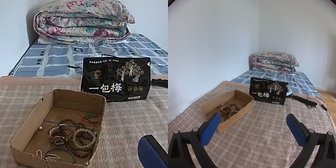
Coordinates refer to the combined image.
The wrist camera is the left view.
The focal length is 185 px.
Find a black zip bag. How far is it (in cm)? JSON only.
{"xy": [116, 79], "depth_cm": 58.4}
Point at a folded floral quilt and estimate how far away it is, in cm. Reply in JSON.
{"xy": [80, 21], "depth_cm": 128.1}
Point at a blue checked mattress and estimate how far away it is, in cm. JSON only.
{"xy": [59, 58], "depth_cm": 105.7}
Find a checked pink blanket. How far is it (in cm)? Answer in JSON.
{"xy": [133, 133], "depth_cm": 45.8}
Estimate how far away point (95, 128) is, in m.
0.479
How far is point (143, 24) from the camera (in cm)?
170.8
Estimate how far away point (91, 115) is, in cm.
53.5
